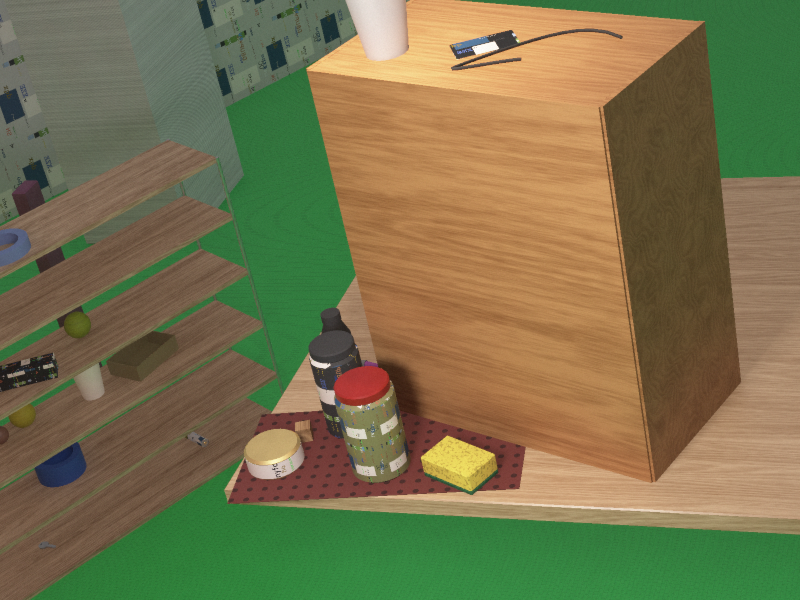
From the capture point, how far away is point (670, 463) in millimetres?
2135

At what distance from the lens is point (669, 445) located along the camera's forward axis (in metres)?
2.123

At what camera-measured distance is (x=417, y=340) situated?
225.7 centimetres

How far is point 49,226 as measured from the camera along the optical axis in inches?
125.59

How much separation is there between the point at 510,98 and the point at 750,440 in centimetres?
60.6

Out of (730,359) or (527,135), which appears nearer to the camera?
(527,135)

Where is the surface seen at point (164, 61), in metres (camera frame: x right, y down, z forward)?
(-0.661, -0.669, 4.425)

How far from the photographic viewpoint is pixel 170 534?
3.412m

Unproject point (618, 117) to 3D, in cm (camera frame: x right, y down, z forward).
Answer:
(25.8, -21.5, 186.1)

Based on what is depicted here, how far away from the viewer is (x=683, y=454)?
2.151m

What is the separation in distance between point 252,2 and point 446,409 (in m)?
3.312

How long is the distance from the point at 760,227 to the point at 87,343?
145.4cm

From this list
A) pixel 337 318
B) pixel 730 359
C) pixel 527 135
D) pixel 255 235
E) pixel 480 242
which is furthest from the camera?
pixel 255 235

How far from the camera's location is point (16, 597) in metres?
3.312

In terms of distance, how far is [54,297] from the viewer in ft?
10.579

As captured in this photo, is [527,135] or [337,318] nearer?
[527,135]

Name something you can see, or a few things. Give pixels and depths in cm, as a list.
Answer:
- card [484,44]: 205.7 cm

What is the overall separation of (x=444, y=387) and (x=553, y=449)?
0.615 ft
